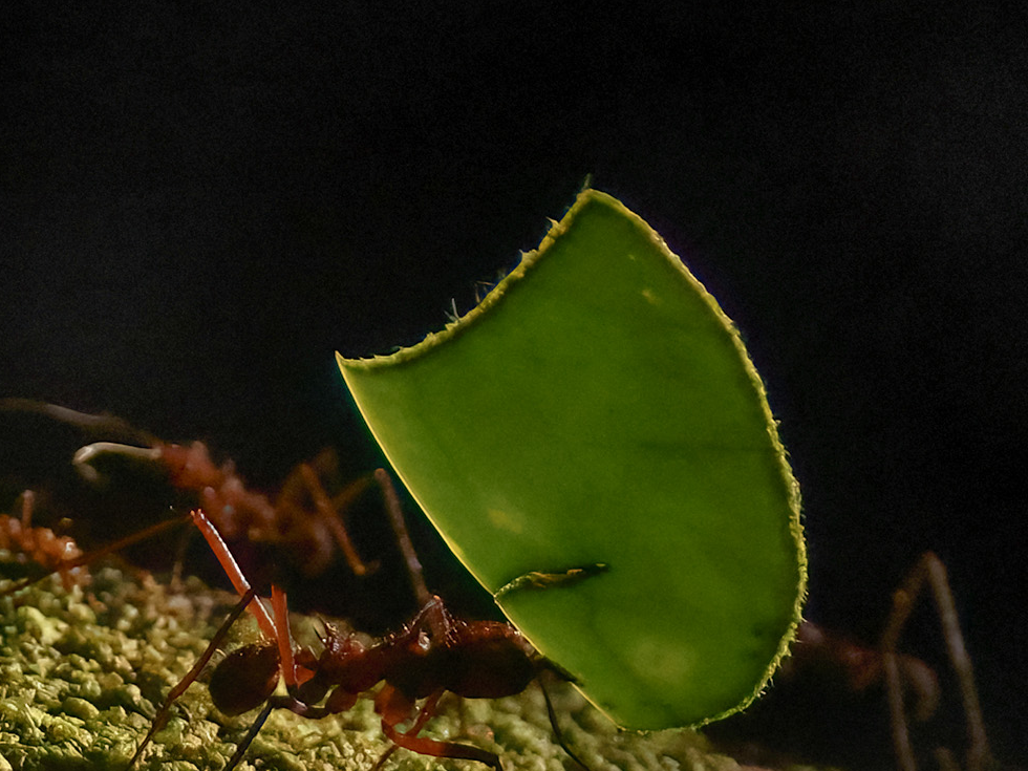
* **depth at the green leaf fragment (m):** 0.026
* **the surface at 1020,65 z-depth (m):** 0.041
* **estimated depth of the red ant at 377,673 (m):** 0.035
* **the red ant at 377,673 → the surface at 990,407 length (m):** 0.028
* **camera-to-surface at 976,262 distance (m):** 0.046
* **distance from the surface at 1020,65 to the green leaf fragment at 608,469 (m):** 0.026
